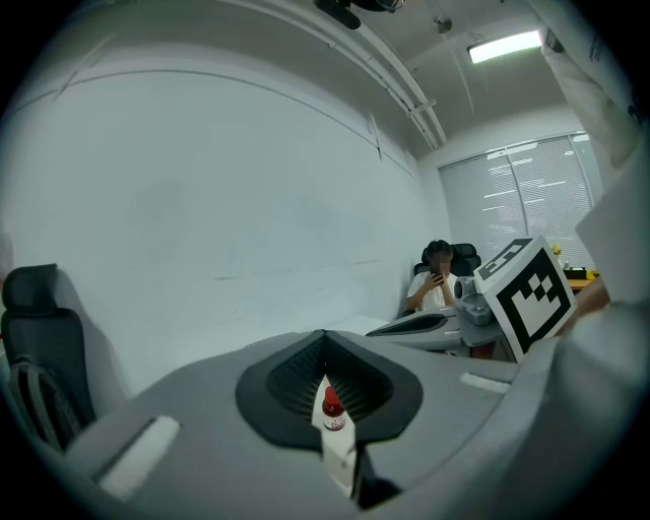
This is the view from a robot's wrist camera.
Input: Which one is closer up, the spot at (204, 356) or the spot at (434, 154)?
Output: The spot at (204, 356)
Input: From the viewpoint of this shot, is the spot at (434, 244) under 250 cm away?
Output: Yep
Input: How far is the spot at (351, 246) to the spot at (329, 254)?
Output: Roughly 18.7 cm
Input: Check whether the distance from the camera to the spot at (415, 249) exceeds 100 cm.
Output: Yep
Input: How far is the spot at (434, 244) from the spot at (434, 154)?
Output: Roughly 206.0 cm
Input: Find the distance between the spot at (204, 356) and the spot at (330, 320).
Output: Roughly 59.4 cm
